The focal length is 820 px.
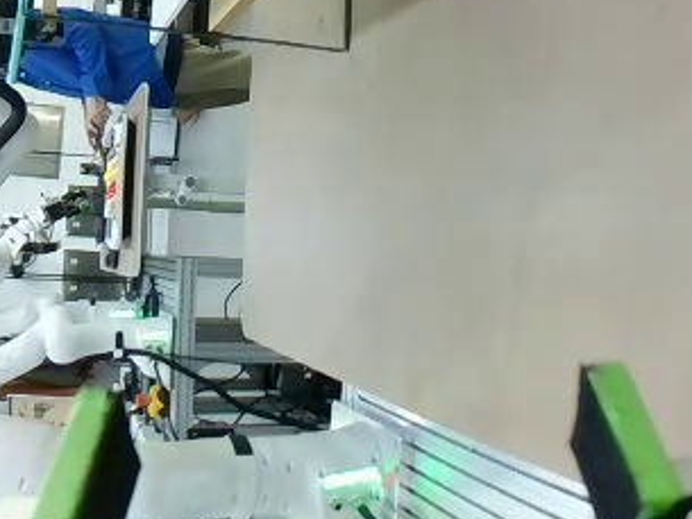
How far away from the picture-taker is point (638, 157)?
46.2 centimetres

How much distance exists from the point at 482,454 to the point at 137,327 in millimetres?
1708

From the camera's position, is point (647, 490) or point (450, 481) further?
point (450, 481)

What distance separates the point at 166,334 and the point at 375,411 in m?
1.385

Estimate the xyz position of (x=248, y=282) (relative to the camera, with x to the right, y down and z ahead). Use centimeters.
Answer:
(-15.0, 3.6, 125.1)

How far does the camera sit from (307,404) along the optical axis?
9.240 feet

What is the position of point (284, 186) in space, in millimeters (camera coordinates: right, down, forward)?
(-82, -97, 1089)

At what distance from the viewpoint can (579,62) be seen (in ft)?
1.683

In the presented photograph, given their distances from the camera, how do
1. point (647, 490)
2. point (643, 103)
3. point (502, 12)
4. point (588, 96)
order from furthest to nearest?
point (502, 12) > point (588, 96) > point (643, 103) > point (647, 490)

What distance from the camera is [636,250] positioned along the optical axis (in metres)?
0.464

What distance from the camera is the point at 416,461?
1017 mm

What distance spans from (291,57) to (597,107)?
2.126 ft

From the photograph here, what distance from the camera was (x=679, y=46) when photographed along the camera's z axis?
42.4cm

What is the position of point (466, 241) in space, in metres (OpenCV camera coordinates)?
(0.097, -0.014, 0.651)

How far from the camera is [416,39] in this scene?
2.415 feet

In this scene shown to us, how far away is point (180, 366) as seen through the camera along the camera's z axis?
7.718ft

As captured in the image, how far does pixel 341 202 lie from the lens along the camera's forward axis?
0.904 m

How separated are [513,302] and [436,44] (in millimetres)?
253

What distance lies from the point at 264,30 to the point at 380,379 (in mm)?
635

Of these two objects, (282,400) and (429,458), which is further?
(282,400)

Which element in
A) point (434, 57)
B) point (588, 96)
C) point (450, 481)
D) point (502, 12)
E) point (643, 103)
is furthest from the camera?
point (450, 481)

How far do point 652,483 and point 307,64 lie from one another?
96.3 cm
